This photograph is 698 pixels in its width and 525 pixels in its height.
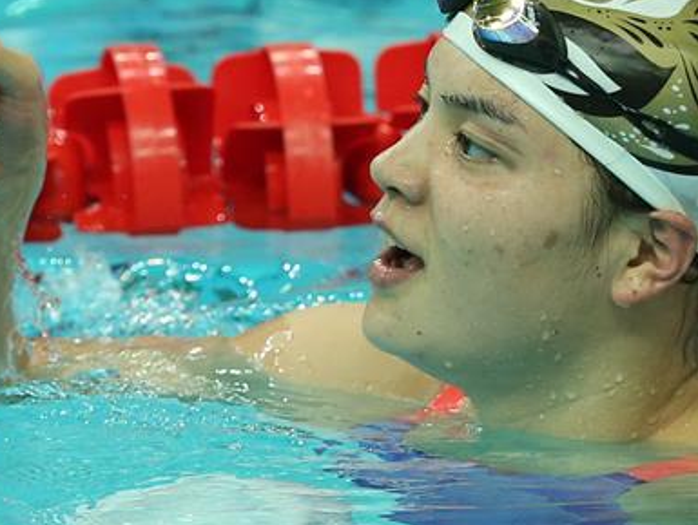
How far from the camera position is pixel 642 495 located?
564 cm

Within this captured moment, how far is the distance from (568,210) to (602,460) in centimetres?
37

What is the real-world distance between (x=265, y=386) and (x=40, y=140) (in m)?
0.81

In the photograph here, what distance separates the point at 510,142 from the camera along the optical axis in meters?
5.51

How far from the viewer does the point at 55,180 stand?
8.35 meters

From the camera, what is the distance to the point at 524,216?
5.47 meters

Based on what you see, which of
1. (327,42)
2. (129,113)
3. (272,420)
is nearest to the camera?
(272,420)

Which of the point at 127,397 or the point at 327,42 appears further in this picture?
the point at 327,42

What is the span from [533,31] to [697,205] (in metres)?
0.28

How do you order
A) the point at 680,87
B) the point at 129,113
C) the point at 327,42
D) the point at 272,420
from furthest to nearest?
the point at 327,42
the point at 129,113
the point at 272,420
the point at 680,87

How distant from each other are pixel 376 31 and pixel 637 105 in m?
5.38

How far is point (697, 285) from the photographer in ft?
18.9

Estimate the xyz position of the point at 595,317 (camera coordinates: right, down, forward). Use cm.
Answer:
(27, 6, 565)

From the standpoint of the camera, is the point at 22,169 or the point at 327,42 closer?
the point at 22,169

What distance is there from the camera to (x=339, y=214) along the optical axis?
8523mm

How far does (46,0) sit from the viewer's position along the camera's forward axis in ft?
36.2

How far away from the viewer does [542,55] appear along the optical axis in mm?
5410

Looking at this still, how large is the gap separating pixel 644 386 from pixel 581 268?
10.1 inches

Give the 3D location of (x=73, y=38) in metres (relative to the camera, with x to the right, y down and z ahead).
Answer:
(-0.57, -0.46, 10.63)

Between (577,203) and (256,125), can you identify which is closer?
(577,203)

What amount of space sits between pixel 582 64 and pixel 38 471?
3.37 ft

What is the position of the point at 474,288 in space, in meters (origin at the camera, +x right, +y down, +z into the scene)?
(0.13, 0.03, 5.51)

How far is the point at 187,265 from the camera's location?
8.35 metres
